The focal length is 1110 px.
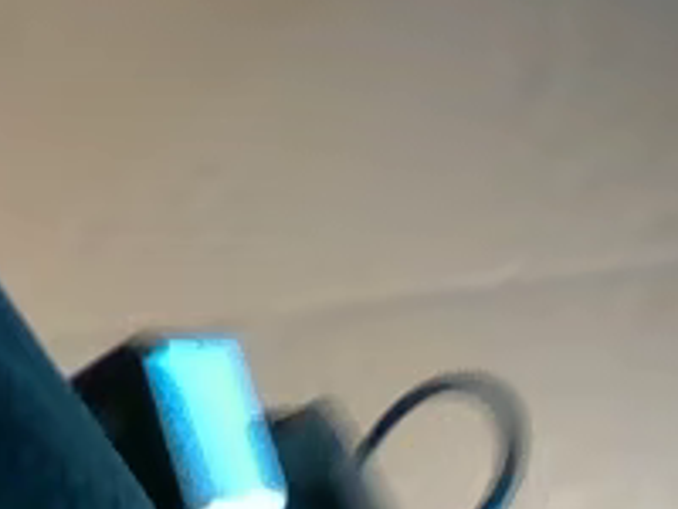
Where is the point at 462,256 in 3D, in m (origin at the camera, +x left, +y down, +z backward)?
(-0.093, 0.001, -0.925)

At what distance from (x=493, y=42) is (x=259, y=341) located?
0.30 metres

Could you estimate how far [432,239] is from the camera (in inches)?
36.29

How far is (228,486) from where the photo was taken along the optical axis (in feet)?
0.70

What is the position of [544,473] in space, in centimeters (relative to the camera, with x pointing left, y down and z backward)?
(-15.7, 17.4, -95.1)

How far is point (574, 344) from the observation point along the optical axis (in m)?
0.94

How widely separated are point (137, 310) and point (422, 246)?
0.24m

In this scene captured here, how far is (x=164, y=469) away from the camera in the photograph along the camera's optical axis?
21.2 centimetres

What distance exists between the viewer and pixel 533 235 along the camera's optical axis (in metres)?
0.93

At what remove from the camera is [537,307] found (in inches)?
36.75

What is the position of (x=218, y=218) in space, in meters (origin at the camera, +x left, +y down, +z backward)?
(0.099, -0.029, -0.909)

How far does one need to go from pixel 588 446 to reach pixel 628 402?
47 mm

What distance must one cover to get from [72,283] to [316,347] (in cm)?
20.8

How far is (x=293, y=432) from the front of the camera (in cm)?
30.5

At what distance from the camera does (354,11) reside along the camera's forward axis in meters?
0.90

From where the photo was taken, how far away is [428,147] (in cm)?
91.3

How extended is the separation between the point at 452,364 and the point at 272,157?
0.722 ft
